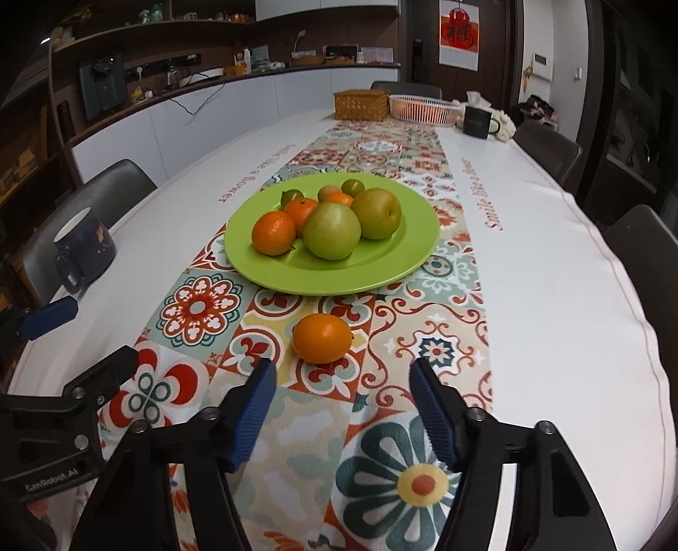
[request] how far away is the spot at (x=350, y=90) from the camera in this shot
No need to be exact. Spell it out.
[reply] Seven hundred thirty-six millimetres
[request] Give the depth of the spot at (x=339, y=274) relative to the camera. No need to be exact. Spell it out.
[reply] Two hundred three millimetres
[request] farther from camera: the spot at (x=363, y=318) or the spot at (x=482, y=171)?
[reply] The spot at (x=482, y=171)
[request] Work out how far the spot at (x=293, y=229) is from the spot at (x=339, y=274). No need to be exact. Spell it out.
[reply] Sixty millimetres
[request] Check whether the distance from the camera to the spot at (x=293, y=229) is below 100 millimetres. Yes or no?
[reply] No
